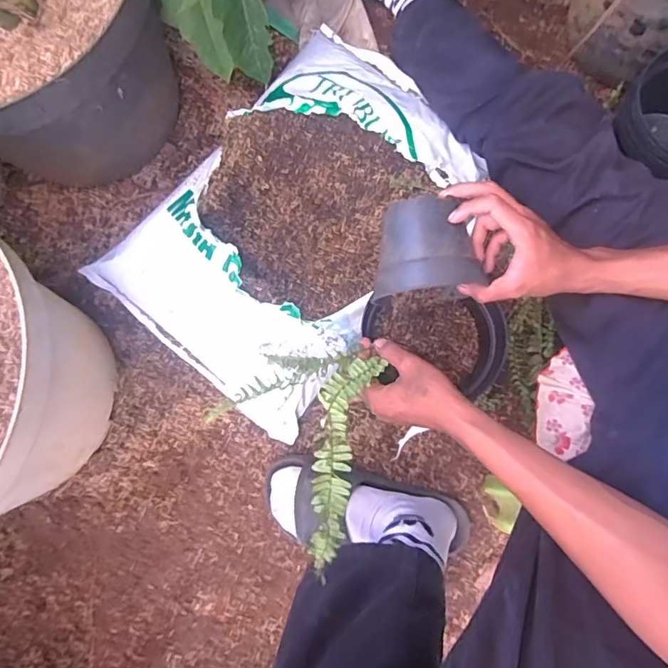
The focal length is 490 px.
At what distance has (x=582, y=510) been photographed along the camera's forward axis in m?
0.364

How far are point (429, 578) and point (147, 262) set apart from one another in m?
0.523

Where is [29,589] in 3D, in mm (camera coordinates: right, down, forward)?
(-407, 336, 700)

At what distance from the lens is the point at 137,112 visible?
2.084 ft

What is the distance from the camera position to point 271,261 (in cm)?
66.6

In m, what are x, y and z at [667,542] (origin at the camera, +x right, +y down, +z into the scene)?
(0.225, 0.138, 0.334)

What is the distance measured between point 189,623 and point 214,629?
0.114 feet

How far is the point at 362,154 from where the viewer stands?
68.1 centimetres

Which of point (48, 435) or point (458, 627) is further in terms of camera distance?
point (458, 627)

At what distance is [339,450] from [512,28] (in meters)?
0.745

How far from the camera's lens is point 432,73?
656mm

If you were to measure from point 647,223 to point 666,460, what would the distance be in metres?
0.238

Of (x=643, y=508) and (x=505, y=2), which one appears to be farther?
(x=505, y=2)

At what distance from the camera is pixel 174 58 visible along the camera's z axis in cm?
78.7

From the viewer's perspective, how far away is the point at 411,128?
66.0 centimetres

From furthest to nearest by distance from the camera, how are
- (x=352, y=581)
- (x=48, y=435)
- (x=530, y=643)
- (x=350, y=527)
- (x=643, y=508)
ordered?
(x=350, y=527)
(x=48, y=435)
(x=352, y=581)
(x=643, y=508)
(x=530, y=643)

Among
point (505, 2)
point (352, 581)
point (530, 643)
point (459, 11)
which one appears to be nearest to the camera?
point (530, 643)

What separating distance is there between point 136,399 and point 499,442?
1.691 feet

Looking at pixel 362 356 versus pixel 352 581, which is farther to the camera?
pixel 362 356

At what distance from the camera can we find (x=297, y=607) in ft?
1.572

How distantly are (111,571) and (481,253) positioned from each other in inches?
24.76

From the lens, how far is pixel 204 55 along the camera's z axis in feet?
2.141

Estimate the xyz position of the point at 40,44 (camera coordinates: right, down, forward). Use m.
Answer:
(-0.313, -0.312, 0.504)
